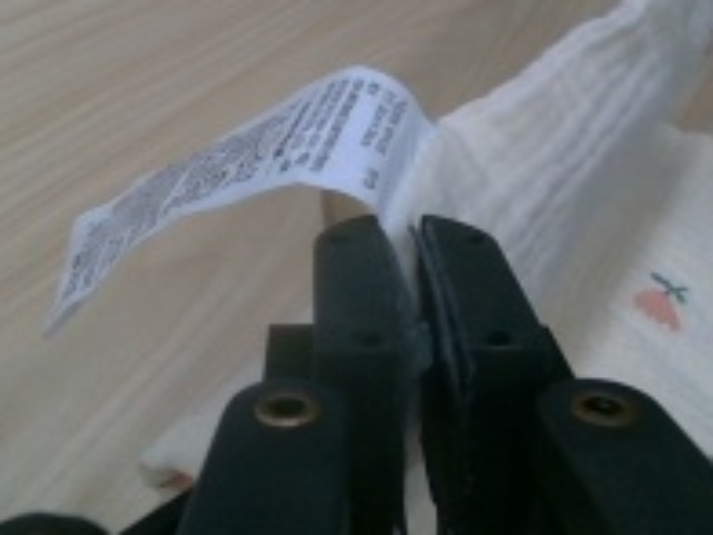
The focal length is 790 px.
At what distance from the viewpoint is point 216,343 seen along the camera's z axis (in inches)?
8.97

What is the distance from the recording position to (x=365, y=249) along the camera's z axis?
9.6 cm

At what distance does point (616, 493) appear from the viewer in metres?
0.062

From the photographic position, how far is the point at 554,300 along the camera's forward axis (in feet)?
0.879

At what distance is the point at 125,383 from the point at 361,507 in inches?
5.86

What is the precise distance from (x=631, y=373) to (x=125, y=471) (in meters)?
0.157

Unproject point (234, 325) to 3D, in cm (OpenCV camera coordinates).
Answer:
(-3.6, 1.7, 23.3)

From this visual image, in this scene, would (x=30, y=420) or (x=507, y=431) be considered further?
(x=30, y=420)

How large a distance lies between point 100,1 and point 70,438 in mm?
197

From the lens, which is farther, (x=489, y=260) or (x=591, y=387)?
(x=489, y=260)

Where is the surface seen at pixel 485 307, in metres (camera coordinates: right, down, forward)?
(0.014, 0.004, 0.087)

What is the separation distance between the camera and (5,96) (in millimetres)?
271

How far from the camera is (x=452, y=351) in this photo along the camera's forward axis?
3.32 inches

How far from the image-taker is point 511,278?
9.3cm

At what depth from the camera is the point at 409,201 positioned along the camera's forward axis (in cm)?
12.0

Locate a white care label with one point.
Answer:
[256,176]

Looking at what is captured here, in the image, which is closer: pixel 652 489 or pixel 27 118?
pixel 652 489

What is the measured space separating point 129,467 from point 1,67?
16.5 cm
